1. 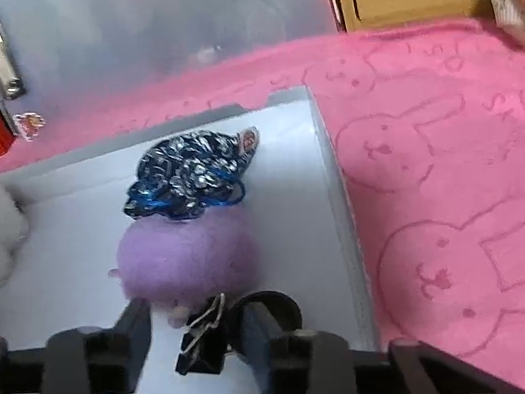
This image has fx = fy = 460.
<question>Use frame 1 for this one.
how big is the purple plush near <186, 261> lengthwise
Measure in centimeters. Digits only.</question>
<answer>6.8</answer>
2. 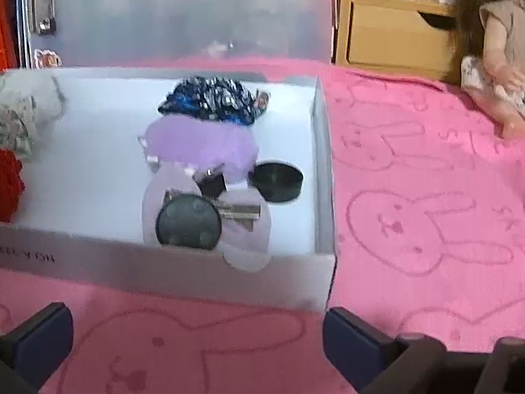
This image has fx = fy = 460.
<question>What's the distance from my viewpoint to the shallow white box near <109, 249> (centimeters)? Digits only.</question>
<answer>20.2</answer>
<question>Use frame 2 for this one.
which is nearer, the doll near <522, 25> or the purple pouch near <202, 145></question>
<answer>purple pouch</answer>
